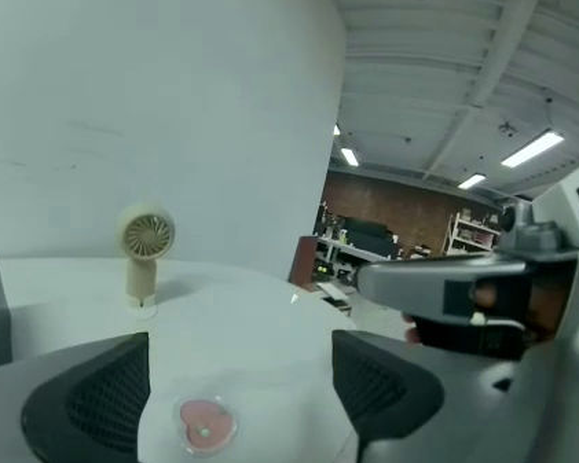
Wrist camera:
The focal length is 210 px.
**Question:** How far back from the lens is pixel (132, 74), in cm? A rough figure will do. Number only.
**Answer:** 31

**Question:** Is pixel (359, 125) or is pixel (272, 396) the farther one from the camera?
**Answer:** pixel (359, 125)

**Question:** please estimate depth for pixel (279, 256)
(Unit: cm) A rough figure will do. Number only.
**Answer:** 128

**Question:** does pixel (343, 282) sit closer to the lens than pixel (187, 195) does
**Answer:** Nope.

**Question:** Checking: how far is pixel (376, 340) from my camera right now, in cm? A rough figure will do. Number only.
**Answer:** 8

